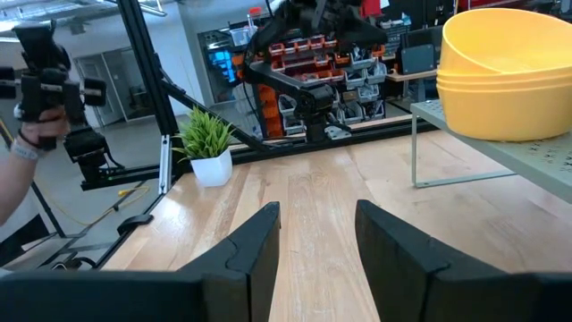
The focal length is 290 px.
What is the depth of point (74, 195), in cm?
290.5
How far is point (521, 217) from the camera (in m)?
0.354
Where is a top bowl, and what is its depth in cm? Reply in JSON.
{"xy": [501, 40], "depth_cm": 27.7}
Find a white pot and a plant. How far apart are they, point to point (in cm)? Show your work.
White pot: at (211, 169), depth ≈ 60.7 cm
Plant: at (206, 134), depth ≈ 58.0 cm
Difference across the image ≈ 7.0 cm
Depth difference = 60.7 − 58.0 = 2.7 cm
Total distance = √(difference across the image² + depth difference²) = √(7.0² + 2.7²) = 7.5 cm
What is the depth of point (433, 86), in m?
2.602
